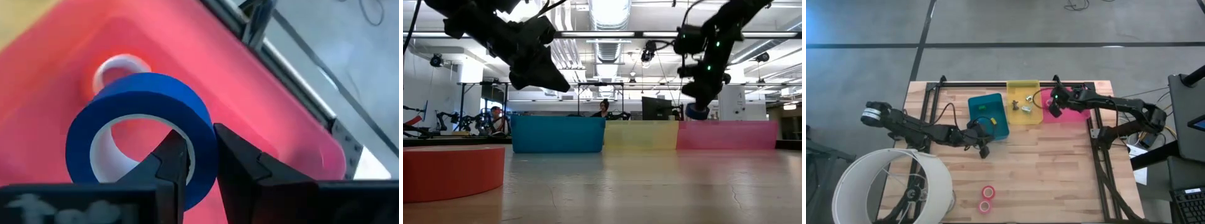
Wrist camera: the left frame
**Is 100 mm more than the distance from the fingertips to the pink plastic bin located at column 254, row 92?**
no

